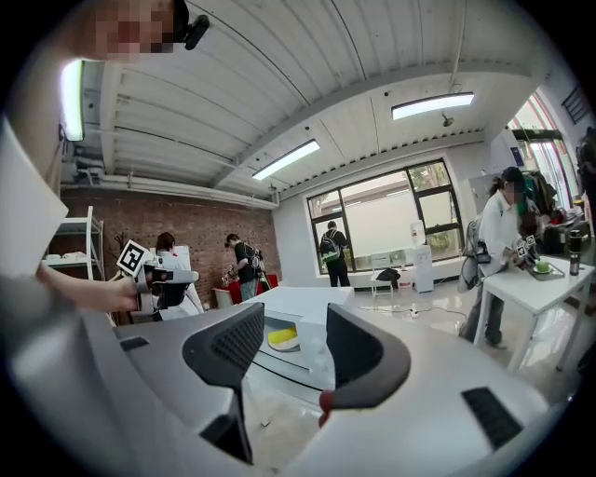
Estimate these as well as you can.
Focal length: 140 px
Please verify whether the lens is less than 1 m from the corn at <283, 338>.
yes
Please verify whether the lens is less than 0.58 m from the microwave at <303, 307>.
yes
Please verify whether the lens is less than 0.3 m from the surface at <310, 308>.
no
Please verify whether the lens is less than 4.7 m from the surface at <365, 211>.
yes
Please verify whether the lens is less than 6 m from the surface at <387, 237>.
yes
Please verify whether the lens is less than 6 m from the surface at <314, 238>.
yes
